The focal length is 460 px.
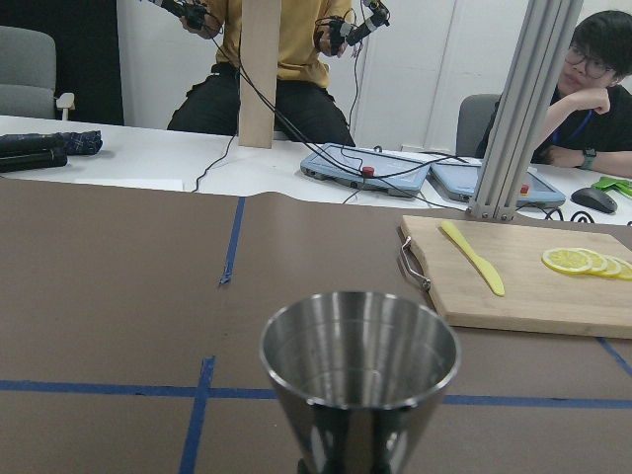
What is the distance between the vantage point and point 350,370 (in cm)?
23.0

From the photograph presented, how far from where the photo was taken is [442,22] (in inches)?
94.07

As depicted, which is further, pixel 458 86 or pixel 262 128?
pixel 458 86

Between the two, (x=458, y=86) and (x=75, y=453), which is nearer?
(x=75, y=453)

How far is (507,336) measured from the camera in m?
0.473

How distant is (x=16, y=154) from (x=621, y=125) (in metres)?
1.683

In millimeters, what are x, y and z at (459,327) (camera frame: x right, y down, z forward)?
(148, 91, 476)

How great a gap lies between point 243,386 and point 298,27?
1425 mm

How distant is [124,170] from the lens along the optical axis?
1037 mm

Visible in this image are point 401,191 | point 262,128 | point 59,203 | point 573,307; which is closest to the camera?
point 573,307

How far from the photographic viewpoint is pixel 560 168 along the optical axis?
1.429 metres

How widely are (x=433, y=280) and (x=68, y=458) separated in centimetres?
38.0

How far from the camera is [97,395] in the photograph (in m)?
0.350

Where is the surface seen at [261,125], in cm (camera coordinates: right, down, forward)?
(-15.2, -31.2, 126.0)

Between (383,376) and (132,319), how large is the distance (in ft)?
0.957

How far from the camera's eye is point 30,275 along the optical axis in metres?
0.476

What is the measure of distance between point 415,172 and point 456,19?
5.426ft

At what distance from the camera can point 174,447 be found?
31.8 centimetres

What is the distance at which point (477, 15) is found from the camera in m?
2.388

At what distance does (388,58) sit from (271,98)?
4.694 feet

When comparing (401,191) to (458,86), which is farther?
(458,86)

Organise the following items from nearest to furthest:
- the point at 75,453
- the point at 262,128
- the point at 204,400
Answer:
the point at 75,453 < the point at 204,400 < the point at 262,128

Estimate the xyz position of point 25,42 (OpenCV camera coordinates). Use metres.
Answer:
(-1.297, -0.876, 2.031)
